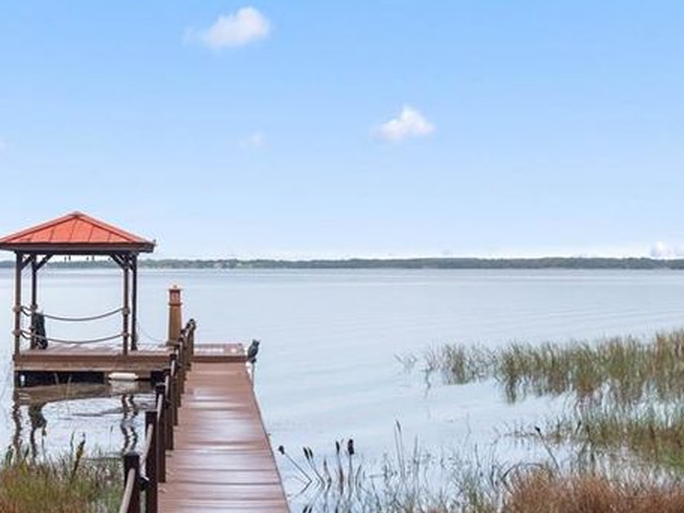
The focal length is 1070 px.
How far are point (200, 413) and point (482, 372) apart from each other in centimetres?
1479

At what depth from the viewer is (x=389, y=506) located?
541 inches

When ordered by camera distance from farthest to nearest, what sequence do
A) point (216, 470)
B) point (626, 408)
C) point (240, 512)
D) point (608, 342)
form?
point (608, 342), point (626, 408), point (216, 470), point (240, 512)

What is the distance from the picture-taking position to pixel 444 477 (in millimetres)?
16112

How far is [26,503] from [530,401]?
1612 cm

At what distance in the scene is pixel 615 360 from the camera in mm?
28633

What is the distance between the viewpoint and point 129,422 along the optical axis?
20514 mm

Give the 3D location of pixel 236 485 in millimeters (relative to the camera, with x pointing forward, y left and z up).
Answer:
(12280, 1230, -2649)

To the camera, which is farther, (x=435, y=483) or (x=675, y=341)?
(x=675, y=341)

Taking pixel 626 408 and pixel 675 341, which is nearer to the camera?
pixel 626 408

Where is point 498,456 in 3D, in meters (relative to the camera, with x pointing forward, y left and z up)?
(18.03, -2.53, -3.30)

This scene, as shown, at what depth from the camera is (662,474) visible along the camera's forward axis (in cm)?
1500

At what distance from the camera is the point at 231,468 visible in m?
13.3

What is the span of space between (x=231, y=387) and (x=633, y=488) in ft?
35.5

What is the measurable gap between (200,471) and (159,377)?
37.7 ft

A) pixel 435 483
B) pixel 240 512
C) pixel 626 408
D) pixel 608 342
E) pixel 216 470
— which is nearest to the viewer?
pixel 240 512

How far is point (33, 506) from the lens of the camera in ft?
37.7

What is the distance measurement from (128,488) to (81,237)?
58.6ft

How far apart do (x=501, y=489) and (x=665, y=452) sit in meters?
3.87

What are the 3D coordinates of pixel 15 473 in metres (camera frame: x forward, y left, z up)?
(12.57, 3.95, -2.64)

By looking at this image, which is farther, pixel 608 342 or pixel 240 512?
pixel 608 342

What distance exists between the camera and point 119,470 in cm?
1463

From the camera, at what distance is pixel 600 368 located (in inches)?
1116
